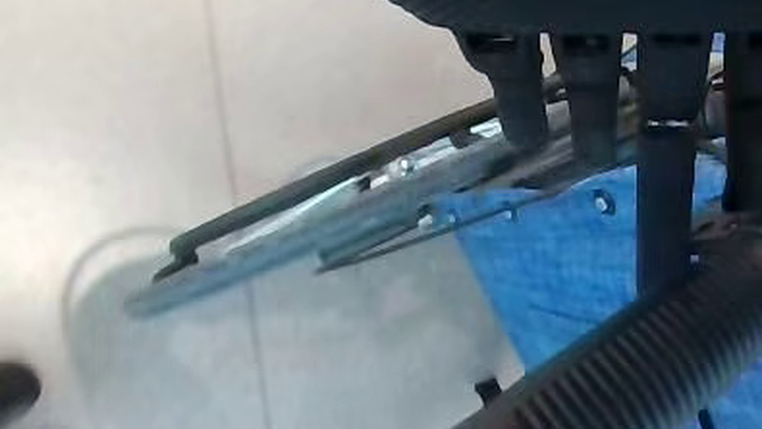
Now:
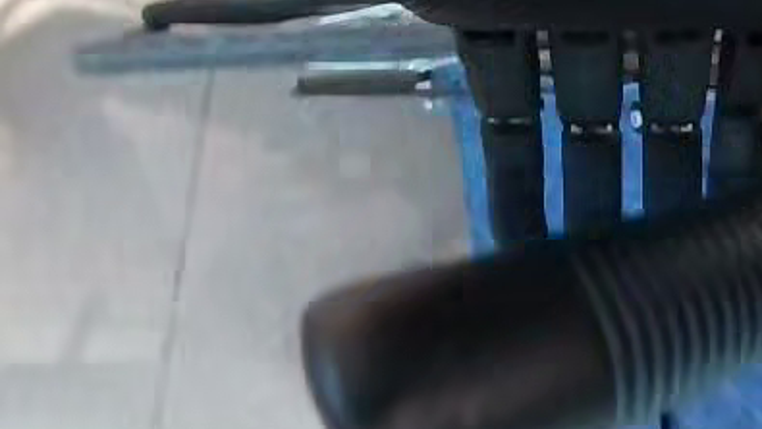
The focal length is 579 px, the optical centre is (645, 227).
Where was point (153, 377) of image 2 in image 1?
out of view
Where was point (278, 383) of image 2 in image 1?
out of view
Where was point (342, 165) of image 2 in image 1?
[381, 312]
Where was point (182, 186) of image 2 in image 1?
[252, 380]
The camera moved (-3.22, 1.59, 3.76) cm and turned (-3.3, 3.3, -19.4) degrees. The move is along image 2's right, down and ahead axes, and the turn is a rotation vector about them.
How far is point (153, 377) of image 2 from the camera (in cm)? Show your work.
Same point in image 1: out of view, so can't triangulate
Depth by eye ≈ 64.1 cm
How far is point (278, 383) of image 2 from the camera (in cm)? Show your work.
Same point in image 1: out of view, so can't triangulate
Depth by eye ≈ 72.7 cm
